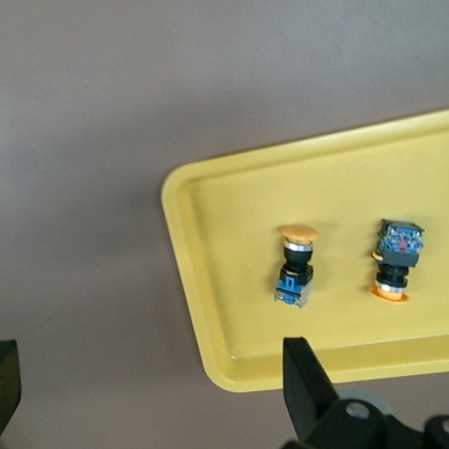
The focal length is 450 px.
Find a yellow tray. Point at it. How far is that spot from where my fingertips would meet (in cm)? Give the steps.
Where the fingertips would meet: at (151, 346), depth ≈ 16.4 cm
Yellow tray: at (441, 170), depth ≈ 44.0 cm
Forward = object depth - fingertip depth = 44.0 - 16.4 = 27.6 cm
Right of the fingertips ≈ 26.8 cm
Down from the fingertips ≈ -7.2 cm
Straight-line distance = √(forward² + right² + down²) = √(27.6² + 26.8² + (-7.2)²) = 39.1 cm
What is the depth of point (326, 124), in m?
0.447
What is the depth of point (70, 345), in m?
0.557
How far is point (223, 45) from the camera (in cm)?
44.8
